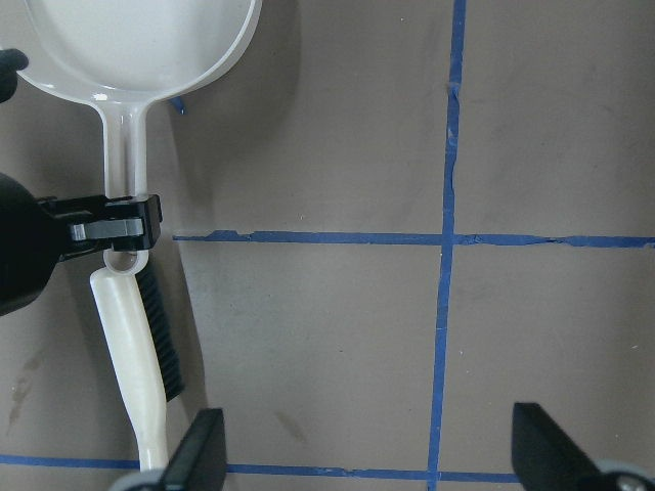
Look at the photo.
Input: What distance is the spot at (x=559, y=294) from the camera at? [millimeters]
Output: Looks like 432 millimeters.
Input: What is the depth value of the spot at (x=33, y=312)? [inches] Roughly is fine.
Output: Looks like 18 inches.
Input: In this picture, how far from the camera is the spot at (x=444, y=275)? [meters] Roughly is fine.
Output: Close to 0.43 meters.
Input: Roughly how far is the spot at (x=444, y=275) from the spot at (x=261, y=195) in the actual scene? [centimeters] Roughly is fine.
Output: The distance is about 18 centimeters.
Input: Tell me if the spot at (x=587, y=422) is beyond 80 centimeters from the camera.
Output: no
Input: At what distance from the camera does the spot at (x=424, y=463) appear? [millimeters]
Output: It's about 470 millimeters away.
